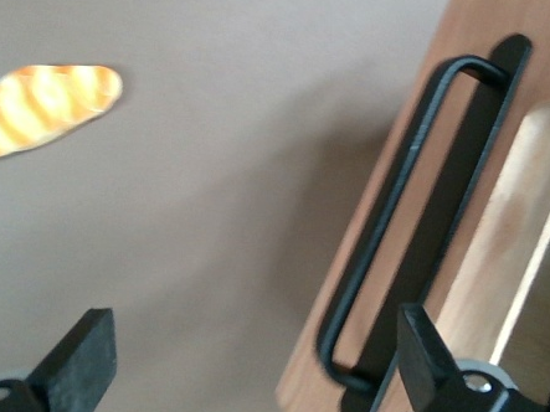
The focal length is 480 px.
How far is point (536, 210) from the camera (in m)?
0.202
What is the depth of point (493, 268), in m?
0.205
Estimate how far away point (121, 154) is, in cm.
43.6
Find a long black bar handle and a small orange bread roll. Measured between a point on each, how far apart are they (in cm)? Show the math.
Long black bar handle: at (474, 67), depth ≈ 22.7 cm
Small orange bread roll: at (35, 104), depth ≈ 38.7 cm
Difference across the image ≈ 29.3 cm
Depth difference = 38.7 − 22.7 = 16.0 cm
Distance = √(difference across the image² + depth difference²) = √(29.3² + 16.0²) = 33.4 cm
